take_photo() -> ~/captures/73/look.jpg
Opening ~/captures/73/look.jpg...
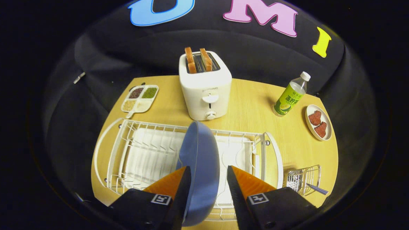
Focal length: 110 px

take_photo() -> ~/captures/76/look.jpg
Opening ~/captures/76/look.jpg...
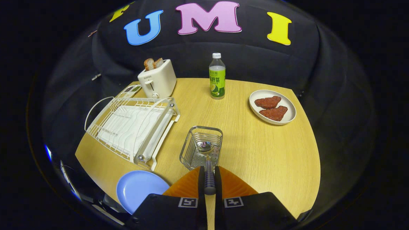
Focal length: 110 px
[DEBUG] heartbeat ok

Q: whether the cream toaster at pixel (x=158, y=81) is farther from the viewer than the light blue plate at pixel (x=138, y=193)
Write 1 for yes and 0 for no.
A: 1
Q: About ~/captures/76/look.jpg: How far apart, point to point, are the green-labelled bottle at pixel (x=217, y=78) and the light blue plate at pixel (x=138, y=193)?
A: Straight line: 19.1 inches.
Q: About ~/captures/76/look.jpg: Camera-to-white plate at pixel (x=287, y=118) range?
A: Approximately 13.3 inches.
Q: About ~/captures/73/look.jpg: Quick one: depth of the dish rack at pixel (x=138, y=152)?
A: 10.9 inches or so.
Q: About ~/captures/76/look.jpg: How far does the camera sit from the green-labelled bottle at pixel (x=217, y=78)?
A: 15.2 inches.
